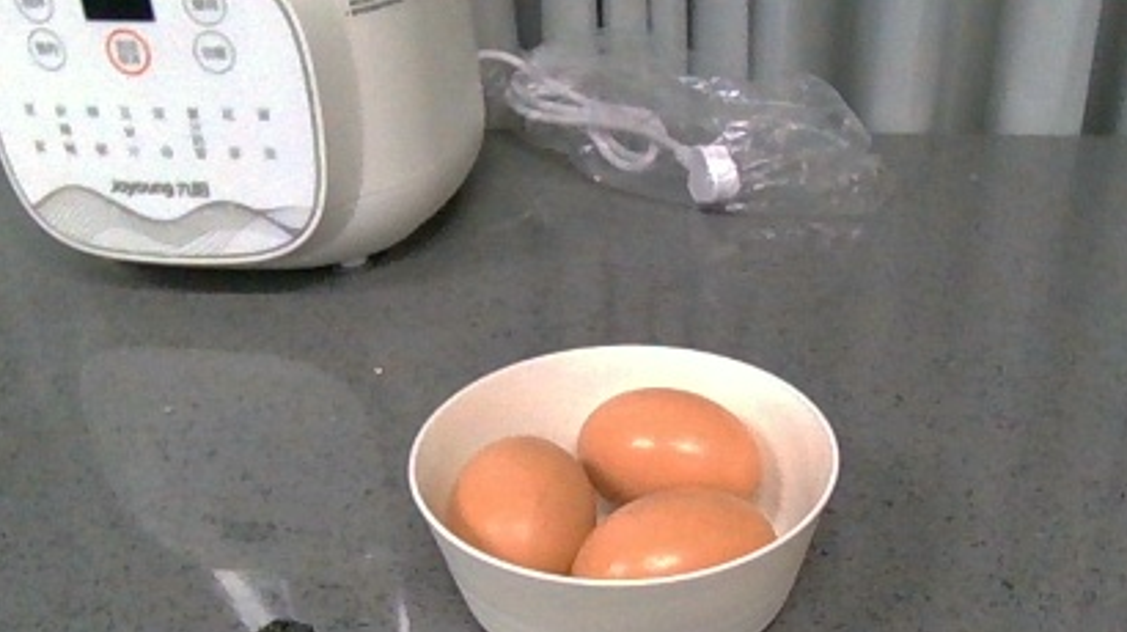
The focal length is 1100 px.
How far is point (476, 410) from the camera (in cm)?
32.8
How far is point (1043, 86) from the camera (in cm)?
70.2
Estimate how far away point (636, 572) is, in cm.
27.3
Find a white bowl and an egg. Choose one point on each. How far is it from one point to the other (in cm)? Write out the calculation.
White bowl: pixel (674, 625), depth ~ 27.5 cm
Egg: pixel (669, 531), depth ~ 27.9 cm
Difference across the image ~ 2.3 cm
Depth difference = 27.9 - 27.5 = 0.4 cm
Straight-line distance = sqrt(difference across the image**2 + depth difference**2) = sqrt(2.3**2 + 0.4**2) = 2.3 cm
